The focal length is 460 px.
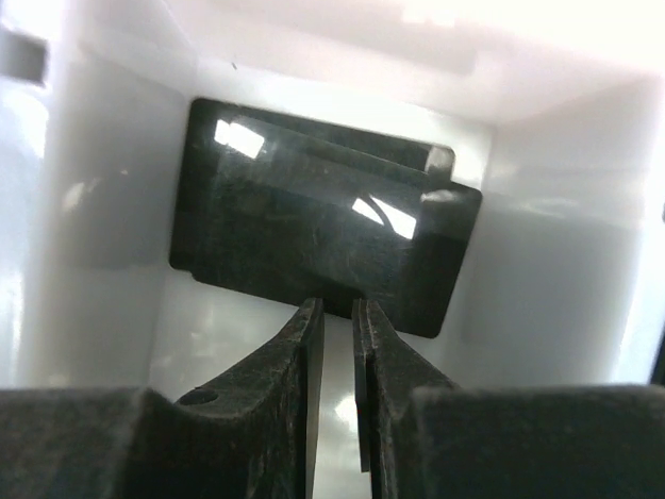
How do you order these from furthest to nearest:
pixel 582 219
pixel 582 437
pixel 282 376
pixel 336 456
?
1. pixel 336 456
2. pixel 582 219
3. pixel 282 376
4. pixel 582 437

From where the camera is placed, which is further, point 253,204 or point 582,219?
point 253,204

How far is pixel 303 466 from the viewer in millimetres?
91

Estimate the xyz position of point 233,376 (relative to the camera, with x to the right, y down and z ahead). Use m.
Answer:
(-0.018, 0.023, 0.087)

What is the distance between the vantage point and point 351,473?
0.559 ft

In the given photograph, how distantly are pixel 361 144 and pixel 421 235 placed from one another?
1.55 inches

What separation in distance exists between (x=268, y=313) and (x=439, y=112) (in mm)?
93

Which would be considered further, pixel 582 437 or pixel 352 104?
pixel 352 104

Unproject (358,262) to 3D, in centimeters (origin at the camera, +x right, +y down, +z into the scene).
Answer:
(0.9, 0.5, 16.4)

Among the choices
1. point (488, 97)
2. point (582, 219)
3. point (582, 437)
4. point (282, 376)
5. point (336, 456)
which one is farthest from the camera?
point (336, 456)

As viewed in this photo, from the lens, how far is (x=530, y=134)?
14.2 centimetres

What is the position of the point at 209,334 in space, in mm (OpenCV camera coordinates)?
(-43, 30, 163)

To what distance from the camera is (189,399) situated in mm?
74

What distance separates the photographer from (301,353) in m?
0.100

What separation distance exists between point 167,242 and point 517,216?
0.379 ft

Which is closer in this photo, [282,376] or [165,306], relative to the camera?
[282,376]

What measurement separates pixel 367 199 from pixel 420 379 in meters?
0.090

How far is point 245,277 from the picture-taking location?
163mm

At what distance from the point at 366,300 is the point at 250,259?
0.147 ft

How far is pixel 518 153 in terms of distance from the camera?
0.483 feet

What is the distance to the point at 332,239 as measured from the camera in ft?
0.536

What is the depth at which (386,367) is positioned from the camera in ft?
0.290

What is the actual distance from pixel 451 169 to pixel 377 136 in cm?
3.0
